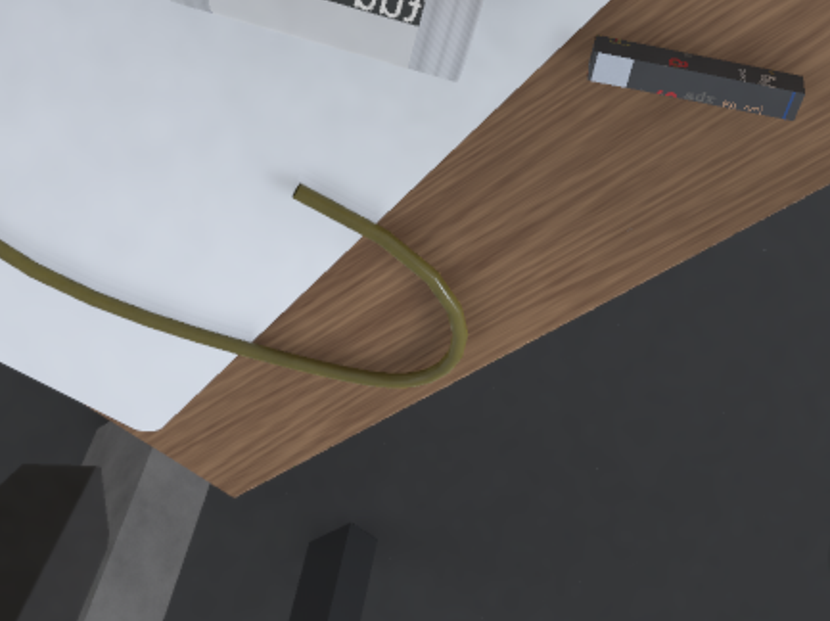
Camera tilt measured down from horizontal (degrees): 42
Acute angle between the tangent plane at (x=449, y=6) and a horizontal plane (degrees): 17
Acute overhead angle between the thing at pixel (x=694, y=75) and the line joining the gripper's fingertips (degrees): 7
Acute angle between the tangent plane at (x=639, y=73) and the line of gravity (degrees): 90
